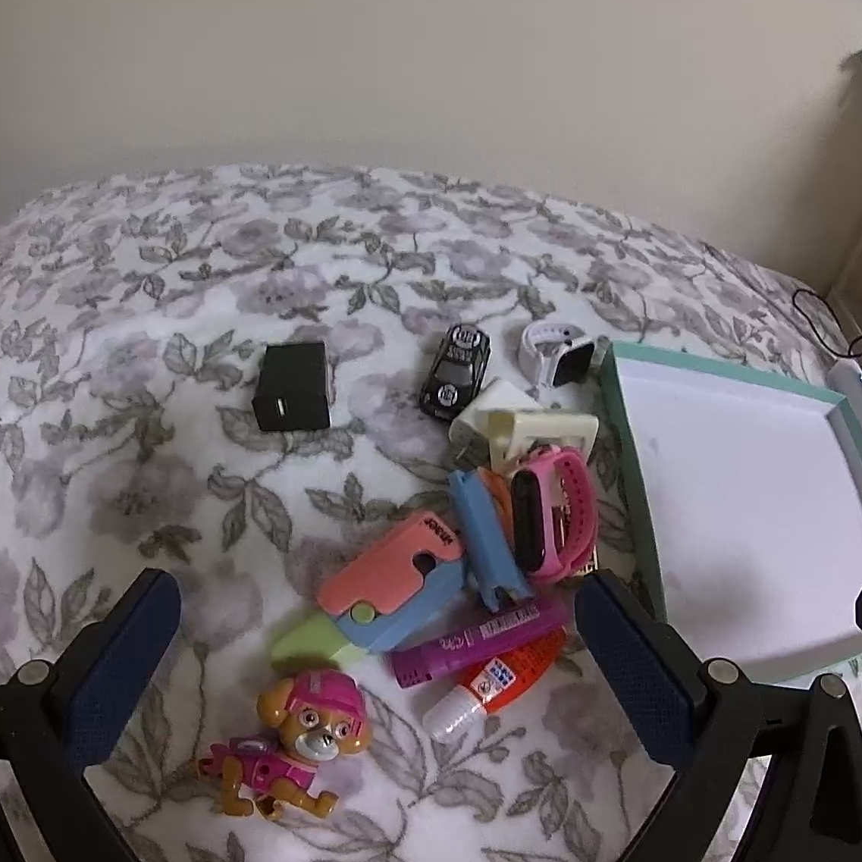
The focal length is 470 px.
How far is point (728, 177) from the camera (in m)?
0.408
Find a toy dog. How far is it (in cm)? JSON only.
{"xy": [316, 716], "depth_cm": 15.6}
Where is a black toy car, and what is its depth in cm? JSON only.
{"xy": [459, 365], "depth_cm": 27.5}
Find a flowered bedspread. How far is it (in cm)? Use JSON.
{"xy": [51, 433], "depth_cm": 26.8}
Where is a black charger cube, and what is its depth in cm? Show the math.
Pixel: (291, 399)
Endpoints: (255, 388), (328, 385)
Span in pixels = √((328 - 255)² + (388 - 385)²) = 73 px
Actual span ≈ 4.2 cm
Depth = focal length × actual span / span in pixels = 470 × 4.2 / 73 = 27.0 cm
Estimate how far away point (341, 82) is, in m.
0.441
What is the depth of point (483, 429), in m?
0.243
